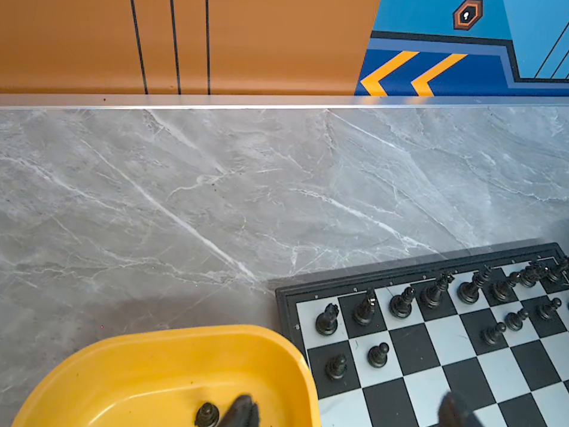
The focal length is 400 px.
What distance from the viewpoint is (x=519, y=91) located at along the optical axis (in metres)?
0.63

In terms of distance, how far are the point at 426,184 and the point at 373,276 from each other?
16.1cm

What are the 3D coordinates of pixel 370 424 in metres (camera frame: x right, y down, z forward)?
(0.064, 0.143, 0.296)

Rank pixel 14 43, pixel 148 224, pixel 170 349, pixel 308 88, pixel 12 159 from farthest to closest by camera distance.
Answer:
pixel 308 88 → pixel 14 43 → pixel 12 159 → pixel 148 224 → pixel 170 349

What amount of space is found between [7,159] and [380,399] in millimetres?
390

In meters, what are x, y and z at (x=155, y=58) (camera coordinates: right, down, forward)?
(-0.146, -0.169, 0.490)

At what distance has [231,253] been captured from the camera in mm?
387

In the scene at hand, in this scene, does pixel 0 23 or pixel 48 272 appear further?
pixel 0 23

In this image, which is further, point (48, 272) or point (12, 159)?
point (12, 159)

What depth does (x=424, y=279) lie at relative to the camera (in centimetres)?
36.8

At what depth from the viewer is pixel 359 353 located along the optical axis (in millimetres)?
325

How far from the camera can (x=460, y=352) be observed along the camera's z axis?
0.33m

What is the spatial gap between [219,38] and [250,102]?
0.08 m

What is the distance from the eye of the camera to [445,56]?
550 millimetres

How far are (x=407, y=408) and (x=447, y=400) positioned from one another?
24.4cm

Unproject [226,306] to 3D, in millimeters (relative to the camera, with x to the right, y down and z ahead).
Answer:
(-46, 73, 359)

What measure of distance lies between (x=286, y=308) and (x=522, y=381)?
0.21 metres

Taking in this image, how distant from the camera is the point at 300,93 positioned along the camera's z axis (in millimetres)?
560

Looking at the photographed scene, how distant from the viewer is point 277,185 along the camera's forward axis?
0.44 metres

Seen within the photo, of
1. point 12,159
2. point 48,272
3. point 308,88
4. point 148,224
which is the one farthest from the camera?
point 308,88

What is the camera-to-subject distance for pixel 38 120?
17.81 inches

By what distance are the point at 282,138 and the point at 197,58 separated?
0.14 metres

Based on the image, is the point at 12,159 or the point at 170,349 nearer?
the point at 170,349
